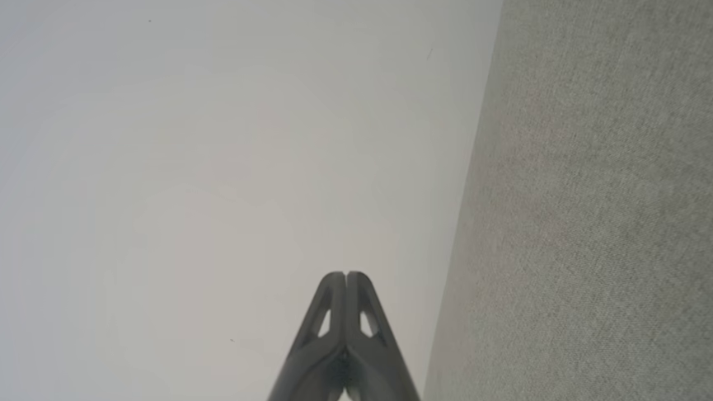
distance from the surface at [699, 277] to the surface at [607, 167] - 6.3 cm
depth at the surface at [699, 277] - 14.0 cm
the surface at [677, 355] depth (from camera) - 14.8 cm
distance camera to the surface at [583, 308] - 20.1 cm
how much farther the surface at [607, 167] is than the surface at [705, 35] - 4.8 cm
distance from the surface at [677, 355] to the surface at [626, 294] - 3.1 cm
